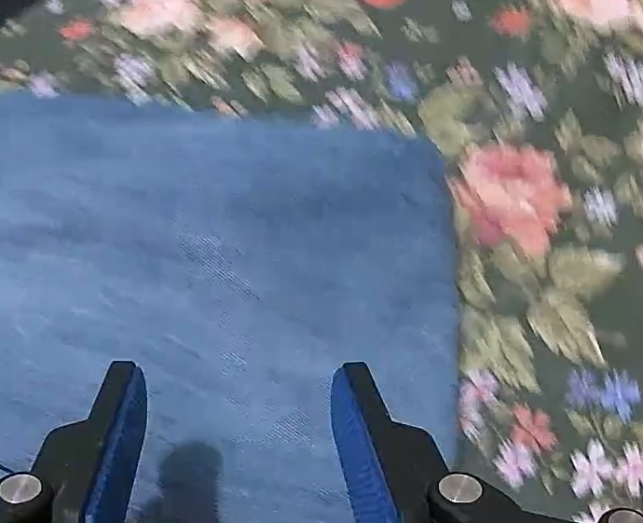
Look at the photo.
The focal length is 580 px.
Quick one: depth of pixel (133, 316)? Around 171 mm.
Quick one: depth of pixel (102, 401)? Around 95 mm.
Quick one: depth of pixel (122, 183)? Around 204 mm.
Quick one: depth of pixel (585, 137)? Around 237 mm.
Quick one: depth of pixel (486, 231)? Around 223 mm.
Quick one: depth of pixel (52, 516)? Around 68 mm.
From this vantage point, how far off is pixel (518, 395)? Around 180 mm.
